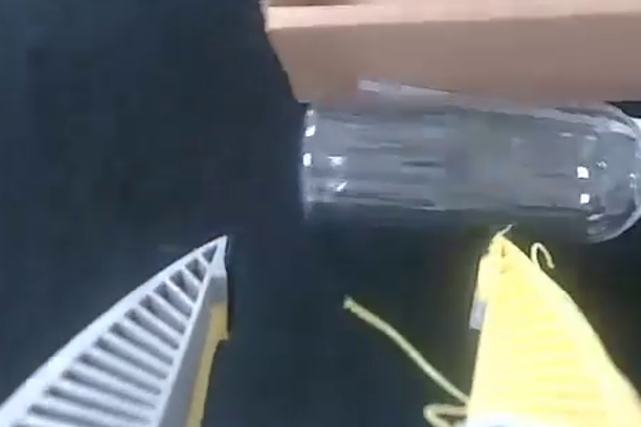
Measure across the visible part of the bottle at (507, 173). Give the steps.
True span: about 3.8 cm
Endpoints: (505, 224), (511, 106)
Span in pixels = sqrt((511 - 505)^2 + (224 - 106)^2) = 118 px
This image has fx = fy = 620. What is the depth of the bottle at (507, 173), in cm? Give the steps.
Distance from the camera = focal length * true span / span in pixels = 620 * 3.8 / 118 = 20.0 cm
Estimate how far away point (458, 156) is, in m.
0.194
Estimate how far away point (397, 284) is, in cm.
20.0
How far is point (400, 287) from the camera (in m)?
0.200
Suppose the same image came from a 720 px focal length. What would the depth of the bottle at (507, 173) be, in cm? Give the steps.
Distance from the camera = focal length * true span / span in pixels = 720 * 3.8 / 118 = 23.2 cm
